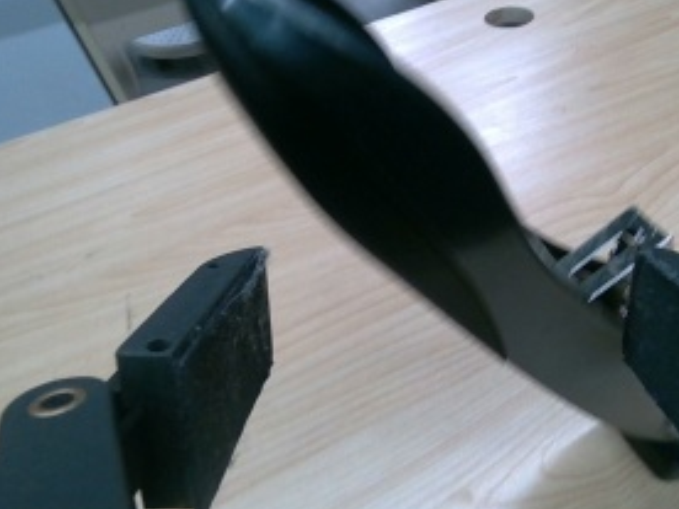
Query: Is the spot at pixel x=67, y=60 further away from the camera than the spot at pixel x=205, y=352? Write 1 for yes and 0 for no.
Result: 1
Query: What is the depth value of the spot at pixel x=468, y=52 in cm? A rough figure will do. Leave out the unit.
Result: 48
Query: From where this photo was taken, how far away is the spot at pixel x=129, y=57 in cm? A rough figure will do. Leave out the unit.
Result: 190
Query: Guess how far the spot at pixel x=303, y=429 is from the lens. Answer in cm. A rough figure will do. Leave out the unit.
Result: 26
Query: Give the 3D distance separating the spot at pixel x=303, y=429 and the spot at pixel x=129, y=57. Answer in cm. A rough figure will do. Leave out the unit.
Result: 194
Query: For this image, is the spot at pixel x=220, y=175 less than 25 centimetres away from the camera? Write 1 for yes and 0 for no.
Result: 0
